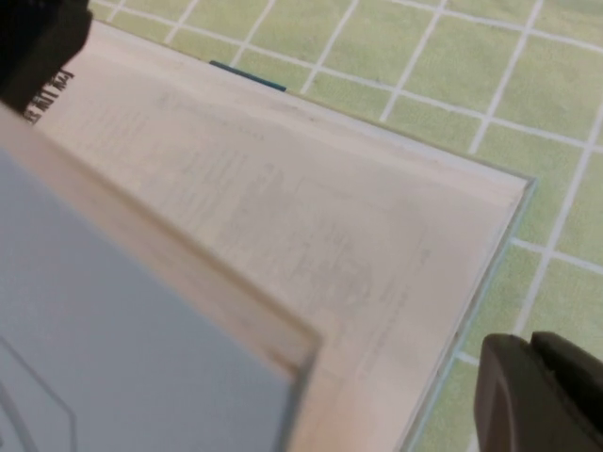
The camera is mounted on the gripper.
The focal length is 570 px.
Distance of the spot at pixel (573, 88) relative to the page block near (311, 217)?
Approximately 141 mm.

Please tell me the depth of the spot at pixel (573, 88) as seen from the camera.
Approximately 272 mm.

I need to know which is nearer the camera, the spot at pixel (164, 68) or the page block near (311, 217).
The page block near (311, 217) sits closer.

Give me the depth of the spot at pixel (307, 233).
The spot at pixel (307, 233) sits about 247 mm away.

